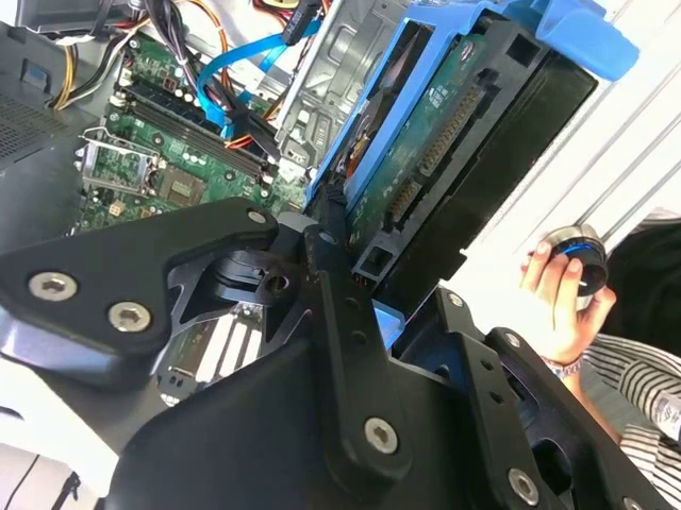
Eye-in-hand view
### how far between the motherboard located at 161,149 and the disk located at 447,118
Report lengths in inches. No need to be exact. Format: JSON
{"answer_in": 15}

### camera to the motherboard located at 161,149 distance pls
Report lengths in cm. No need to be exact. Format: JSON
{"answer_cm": 41}

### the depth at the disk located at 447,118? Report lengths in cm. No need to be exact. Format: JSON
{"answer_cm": 10}

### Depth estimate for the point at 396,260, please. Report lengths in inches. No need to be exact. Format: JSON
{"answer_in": 5}

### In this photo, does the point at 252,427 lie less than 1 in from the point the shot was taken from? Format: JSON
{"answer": false}

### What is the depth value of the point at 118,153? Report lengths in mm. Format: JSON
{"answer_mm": 415}

